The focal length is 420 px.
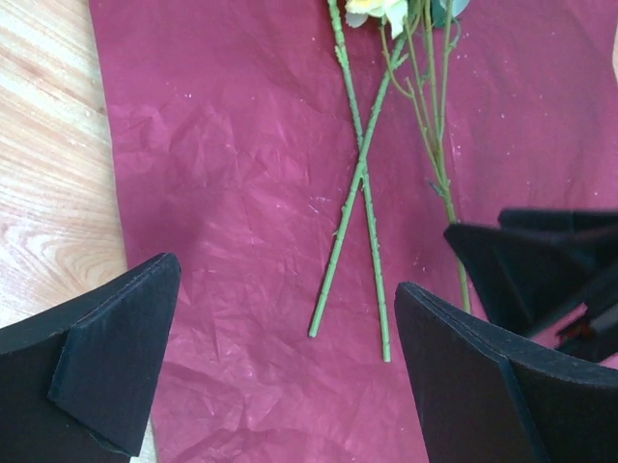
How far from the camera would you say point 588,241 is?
187mm

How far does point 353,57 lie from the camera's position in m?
0.312

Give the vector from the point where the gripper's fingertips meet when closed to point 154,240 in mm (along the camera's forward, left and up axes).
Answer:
(87, 80, 15)

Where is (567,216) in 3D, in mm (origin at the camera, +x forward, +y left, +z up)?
(245, -146, 8)

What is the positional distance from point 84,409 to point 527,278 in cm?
20.9

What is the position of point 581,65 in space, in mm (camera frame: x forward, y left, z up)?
(456, -287, 176)

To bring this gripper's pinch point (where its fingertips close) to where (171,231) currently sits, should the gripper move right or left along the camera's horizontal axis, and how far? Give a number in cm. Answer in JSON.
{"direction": "left", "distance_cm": 7.1}

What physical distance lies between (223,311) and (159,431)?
77 millimetres

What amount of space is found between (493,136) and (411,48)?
0.113 metres

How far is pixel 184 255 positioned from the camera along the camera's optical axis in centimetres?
24.5

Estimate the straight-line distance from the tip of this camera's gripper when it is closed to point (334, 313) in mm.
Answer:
153

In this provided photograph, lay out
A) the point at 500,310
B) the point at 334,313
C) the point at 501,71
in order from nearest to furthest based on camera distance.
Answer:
the point at 500,310, the point at 334,313, the point at 501,71

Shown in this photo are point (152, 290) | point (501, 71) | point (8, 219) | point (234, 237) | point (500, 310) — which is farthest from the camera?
point (501, 71)

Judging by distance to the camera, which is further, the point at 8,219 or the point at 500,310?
the point at 500,310

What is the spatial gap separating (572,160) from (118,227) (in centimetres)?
43.7

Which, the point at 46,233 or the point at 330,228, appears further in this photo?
the point at 330,228

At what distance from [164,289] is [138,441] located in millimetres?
46

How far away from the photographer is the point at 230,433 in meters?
0.253

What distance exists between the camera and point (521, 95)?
0.407m

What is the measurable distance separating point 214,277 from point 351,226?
0.107 meters

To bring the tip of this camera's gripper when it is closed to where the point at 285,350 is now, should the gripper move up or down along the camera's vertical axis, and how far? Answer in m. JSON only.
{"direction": "down", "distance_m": 0.059}

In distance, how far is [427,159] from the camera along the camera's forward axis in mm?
344

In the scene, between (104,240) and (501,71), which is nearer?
(104,240)

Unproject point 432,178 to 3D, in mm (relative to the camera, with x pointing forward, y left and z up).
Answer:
(346, -99, 43)

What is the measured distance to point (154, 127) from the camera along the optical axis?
0.755 feet

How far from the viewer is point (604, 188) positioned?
0.459 m

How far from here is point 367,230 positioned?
312 millimetres
